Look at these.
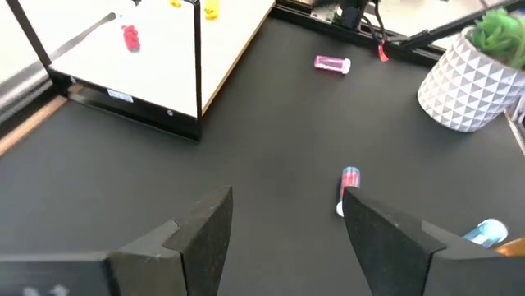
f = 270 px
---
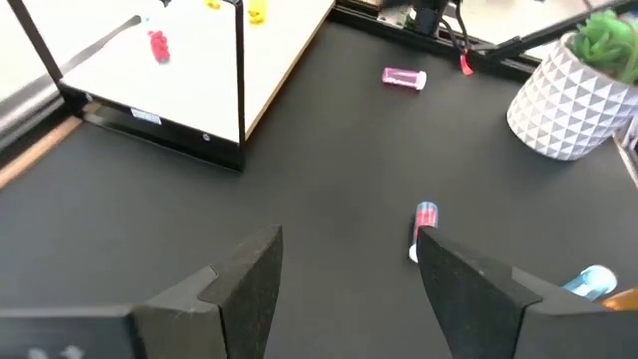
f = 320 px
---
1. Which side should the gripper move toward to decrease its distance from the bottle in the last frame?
right
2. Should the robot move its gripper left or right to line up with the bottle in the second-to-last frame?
right
